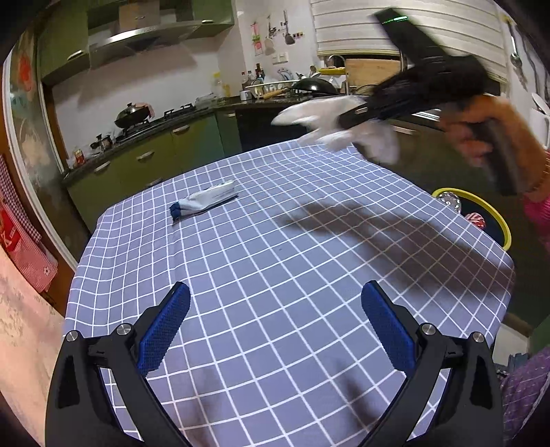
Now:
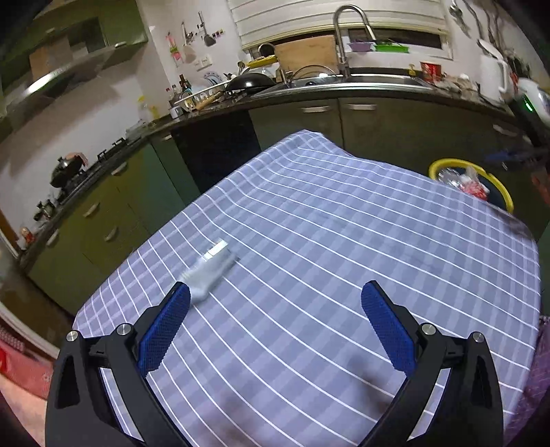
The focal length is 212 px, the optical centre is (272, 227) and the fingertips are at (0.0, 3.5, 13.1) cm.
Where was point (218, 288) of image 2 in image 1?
[215, 210]
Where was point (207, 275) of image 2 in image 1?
[210, 198]
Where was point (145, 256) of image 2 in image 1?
[165, 186]
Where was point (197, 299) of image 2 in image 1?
[196, 210]
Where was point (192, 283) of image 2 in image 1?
[196, 199]
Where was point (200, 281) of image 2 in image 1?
[203, 200]
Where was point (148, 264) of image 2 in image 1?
[165, 192]
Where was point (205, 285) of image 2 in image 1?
[206, 205]
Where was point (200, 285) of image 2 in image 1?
[202, 203]
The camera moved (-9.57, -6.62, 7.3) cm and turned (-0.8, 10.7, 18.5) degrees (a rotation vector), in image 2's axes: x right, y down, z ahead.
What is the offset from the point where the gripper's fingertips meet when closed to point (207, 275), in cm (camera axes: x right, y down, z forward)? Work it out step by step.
In image 1: (210, 198)
Lens distortion: small
With the camera's turn undone = (210, 198) rotated by (0.8, -10.7, -18.5) degrees = (157, 222)
Disparity in y = 222 − 275 = -53 px
Pixels from centre = 222 − 227 = -5 px
Depth = (focal length × move down − pixels from centre × move ahead) ÷ disparity = (212 × (-6.62) − (-5) × 7.3) ÷ (-53) = (-1403.44 − (-36.5)) ÷ (-53) = -1366.94 ÷ (-53) = 25.8 cm
Right of the camera ≈ -8.3 cm
Down from the camera ≈ 6.1 cm
From the fingertips = (right, down, depth) − fingertips = (-8.3, 6.1, 25.8) − (0.0, 3.5, 13.1) = (-8.3, 2.6, 12.7) cm
Would closing now pinch that exact spot? no
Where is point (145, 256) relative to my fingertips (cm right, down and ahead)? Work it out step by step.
In image 1: (165, 186)
Lens distortion: too large to triangulate
Depth ≈ 29.7 cm
Right of the camera ≈ -20.5 cm
Down from the camera ≈ 4.7 cm
From the fingertips = (right, down, depth) − fingertips = (-20.5, 4.7, 29.7) − (0.0, 3.5, 13.1) = (-20.5, 1.2, 16.6) cm
Would closing now pinch that exact spot? no
